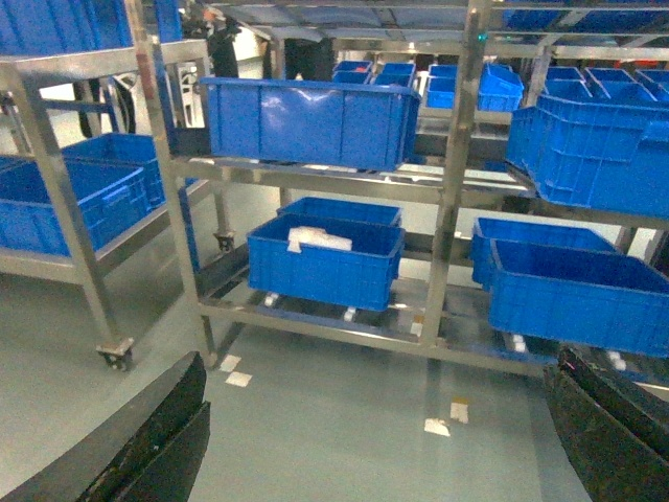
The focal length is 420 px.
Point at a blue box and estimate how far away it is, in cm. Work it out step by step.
Position in the image: (353, 277)
Opposite edges: (249, 248), (393, 270)
Size in pixels = √((393 - 249)² + (270 - 248)²) = 146 px
Real size ≈ 40.7 cm
Depth = focal length × real size / size in pixels = 420 × 40.7 / 146 = 117.1 cm
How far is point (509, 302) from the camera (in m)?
1.08
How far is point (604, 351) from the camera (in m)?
1.11
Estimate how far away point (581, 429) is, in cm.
9.0
